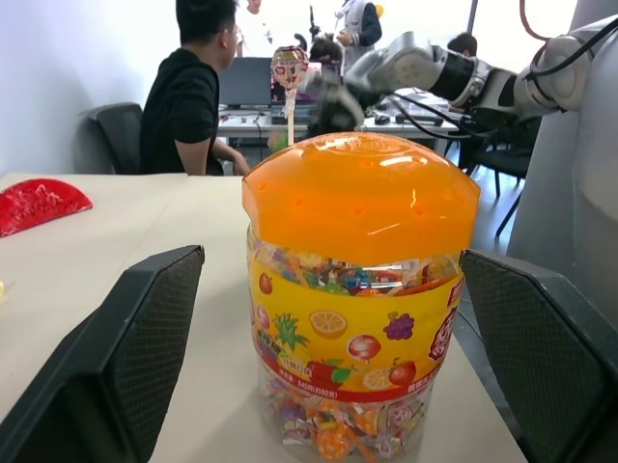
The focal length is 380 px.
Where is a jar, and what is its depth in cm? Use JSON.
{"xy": [359, 289], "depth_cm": 17.6}
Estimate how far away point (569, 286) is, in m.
0.071
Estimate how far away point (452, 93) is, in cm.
46.2
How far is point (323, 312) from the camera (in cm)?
18.3
